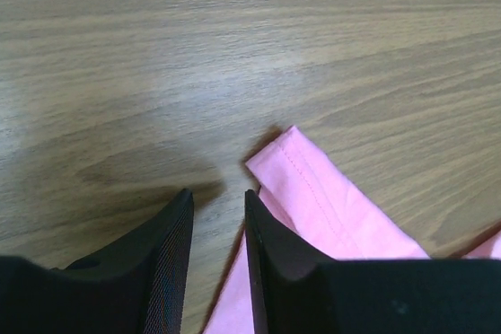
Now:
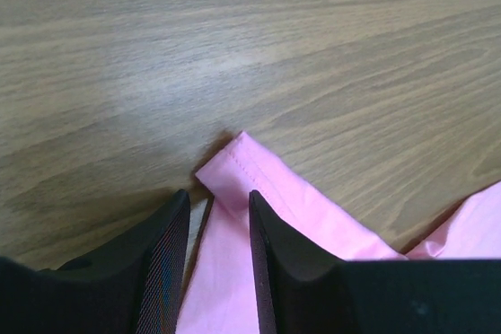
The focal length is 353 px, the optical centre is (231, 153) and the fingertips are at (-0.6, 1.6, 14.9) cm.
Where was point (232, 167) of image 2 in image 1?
[281, 159]
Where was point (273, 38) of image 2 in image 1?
[326, 39]
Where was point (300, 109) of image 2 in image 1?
[348, 109]
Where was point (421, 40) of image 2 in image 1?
[474, 51]
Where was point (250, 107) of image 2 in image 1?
[300, 104]
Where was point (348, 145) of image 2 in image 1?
[393, 150]
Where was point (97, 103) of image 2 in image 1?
[162, 89]
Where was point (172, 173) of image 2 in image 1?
[224, 161]
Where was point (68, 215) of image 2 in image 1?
[129, 190]
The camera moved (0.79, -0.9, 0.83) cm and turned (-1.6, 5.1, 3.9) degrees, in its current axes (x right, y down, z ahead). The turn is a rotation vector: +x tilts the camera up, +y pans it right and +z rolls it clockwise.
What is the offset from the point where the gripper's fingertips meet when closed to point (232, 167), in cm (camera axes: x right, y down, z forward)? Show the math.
Match in image 1: (281, 159)
Lens distortion: small
Corrected for the turn = (281, 159) rotated by (1.6, -5.1, -3.9) degrees = (249, 147)
Parallax in y = 147 - 167 = -20 px
Pixels from centre = 147 - 153 = -6 px
Depth = (focal length * move down - pixels from centre * move ahead) / parallax = (353 * (-0.9) - (-6) * 0.83) / (-20) = (-317.7 - (-4.98)) / (-20) = -312.72 / (-20) = 15.6 cm
Right of the camera = (x - centre x) * depth / focal length = (232 - 231) * 15.6 / 353 = 0.0 cm
Down from the camera = (y - centre y) * depth / focal length = (167 - 153) * 15.6 / 353 = 0.6 cm
From the fingertips = (right, down, depth) - fingertips = (0.0, 0.6, 15.6) - (-0.6, 1.6, 14.9) = (0.6, -1.0, 0.7) cm
If I closed now, would that point be between the fingertips? maybe
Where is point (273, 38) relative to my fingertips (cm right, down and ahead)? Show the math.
Match in image 1: (326, 39)
Lens distortion: small, but there's too little parallax to triangulate reliably
Depth: about 16.6 cm
Right of the camera = (x - centre x) * depth / focal length = (273 - 231) * 16.6 / 353 = 2.0 cm
Down from the camera = (y - centre y) * depth / focal length = (38 - 153) * 16.6 / 353 = -5.4 cm
From the fingertips = (right, down, depth) - fingertips = (2.0, -5.4, 16.6) - (-0.6, 1.6, 14.9) = (2.6, -7.0, 1.7) cm
If I closed now, would that point be between the fingertips? no
